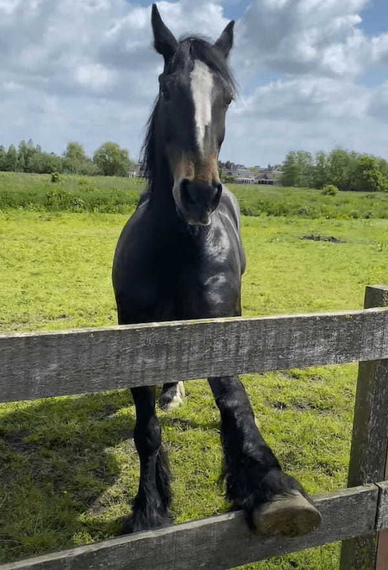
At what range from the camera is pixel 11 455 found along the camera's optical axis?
3834mm

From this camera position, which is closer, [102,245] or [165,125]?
[165,125]

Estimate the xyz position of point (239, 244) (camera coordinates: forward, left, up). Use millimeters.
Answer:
(5133, -463, 411)

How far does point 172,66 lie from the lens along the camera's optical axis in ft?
9.82

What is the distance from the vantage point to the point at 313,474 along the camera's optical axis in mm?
3734

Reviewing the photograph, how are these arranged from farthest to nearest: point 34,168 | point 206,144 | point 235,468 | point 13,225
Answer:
point 34,168 → point 13,225 → point 206,144 → point 235,468

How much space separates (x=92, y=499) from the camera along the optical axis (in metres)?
3.39

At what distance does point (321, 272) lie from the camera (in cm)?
1170

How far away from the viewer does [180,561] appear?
1727 millimetres

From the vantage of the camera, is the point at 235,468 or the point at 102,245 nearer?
the point at 235,468

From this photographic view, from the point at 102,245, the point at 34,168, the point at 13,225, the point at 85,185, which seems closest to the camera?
the point at 102,245

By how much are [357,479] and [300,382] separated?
3358 mm

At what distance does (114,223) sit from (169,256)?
57.0ft

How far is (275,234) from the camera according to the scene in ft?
61.1

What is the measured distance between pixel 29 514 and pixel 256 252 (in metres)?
11.8

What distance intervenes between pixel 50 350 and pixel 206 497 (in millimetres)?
2412

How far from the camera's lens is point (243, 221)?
22.3 m

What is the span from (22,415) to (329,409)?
2866mm

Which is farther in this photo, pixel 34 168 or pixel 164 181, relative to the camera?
pixel 34 168

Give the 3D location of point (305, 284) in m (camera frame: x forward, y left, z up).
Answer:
(10.41, -2.30, 0.02)

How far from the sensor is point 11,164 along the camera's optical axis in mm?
58844

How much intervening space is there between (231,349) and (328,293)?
8363 millimetres

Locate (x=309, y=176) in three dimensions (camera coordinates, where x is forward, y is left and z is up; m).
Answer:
(77.94, -17.81, 16.71)
